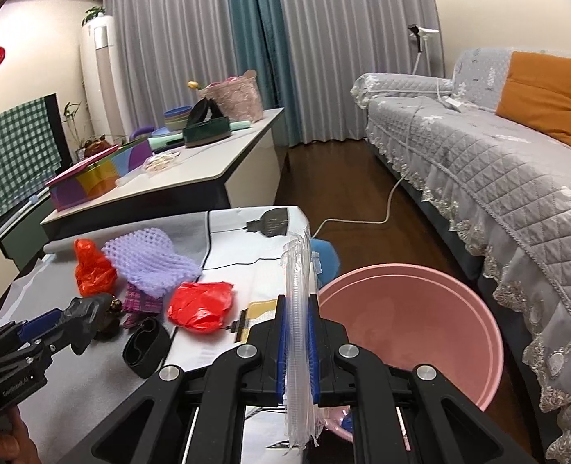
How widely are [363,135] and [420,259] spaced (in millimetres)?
1658

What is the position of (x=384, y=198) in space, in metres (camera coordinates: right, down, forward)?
(0.455, -0.161, 1.100)

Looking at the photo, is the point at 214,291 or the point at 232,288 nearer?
the point at 214,291

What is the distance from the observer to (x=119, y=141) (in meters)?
1.691

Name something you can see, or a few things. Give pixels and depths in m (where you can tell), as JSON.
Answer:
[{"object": "clear plastic sleeve", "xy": [299, 322]}, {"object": "pink bin", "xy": [477, 322], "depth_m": 0.235}]

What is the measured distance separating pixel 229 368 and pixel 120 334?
0.912 ft

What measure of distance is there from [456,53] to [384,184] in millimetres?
1480

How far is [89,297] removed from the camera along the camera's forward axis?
0.589ft

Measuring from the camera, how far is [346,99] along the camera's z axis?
1899mm

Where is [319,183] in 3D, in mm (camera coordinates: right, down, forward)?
(183, -262, 1338)

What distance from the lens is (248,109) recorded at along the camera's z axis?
0.838 m

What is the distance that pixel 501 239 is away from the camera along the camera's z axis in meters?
0.370

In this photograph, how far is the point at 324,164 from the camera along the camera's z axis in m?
1.612

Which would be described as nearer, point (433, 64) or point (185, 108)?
point (185, 108)

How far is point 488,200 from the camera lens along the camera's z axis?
40.6 centimetres

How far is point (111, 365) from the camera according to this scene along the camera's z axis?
8.22 inches

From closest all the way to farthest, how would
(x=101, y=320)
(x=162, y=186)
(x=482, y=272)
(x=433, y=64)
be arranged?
(x=101, y=320) → (x=162, y=186) → (x=482, y=272) → (x=433, y=64)

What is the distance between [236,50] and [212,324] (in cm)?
221.0
